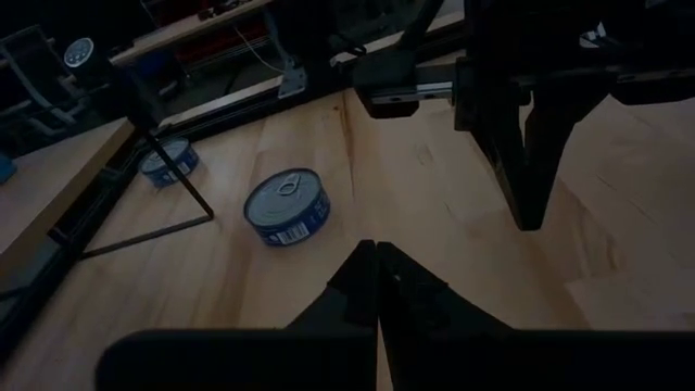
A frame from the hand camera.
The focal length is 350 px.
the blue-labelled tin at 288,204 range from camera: 34.7 cm.
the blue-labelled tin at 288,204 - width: 7.6 cm.
